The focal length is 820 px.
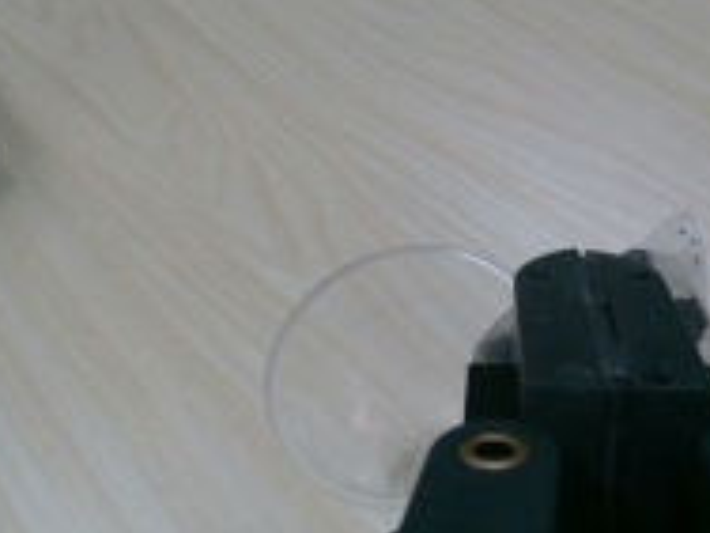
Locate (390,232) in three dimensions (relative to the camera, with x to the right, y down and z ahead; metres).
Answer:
(0.016, -0.014, 0.343)

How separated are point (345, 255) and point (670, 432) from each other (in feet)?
0.878

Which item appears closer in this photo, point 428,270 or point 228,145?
point 428,270

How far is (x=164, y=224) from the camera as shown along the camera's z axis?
0.373m

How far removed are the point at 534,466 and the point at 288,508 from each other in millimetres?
229

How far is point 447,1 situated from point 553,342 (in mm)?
362

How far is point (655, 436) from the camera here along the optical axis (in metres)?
0.078

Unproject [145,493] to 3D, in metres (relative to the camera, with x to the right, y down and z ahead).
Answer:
(-0.071, 0.079, 0.304)

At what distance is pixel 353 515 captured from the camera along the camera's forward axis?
0.281 m

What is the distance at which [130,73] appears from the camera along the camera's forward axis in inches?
17.19

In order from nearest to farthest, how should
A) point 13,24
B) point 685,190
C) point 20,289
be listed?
point 685,190, point 20,289, point 13,24

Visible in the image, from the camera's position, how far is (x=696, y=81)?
0.354m

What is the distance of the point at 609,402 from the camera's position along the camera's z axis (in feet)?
0.257

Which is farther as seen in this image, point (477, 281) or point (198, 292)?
point (198, 292)

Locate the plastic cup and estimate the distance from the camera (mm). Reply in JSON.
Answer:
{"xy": [371, 368], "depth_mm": 236}

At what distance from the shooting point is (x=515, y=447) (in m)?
0.074

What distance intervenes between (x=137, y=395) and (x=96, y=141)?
14.2 centimetres

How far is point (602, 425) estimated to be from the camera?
0.079 meters
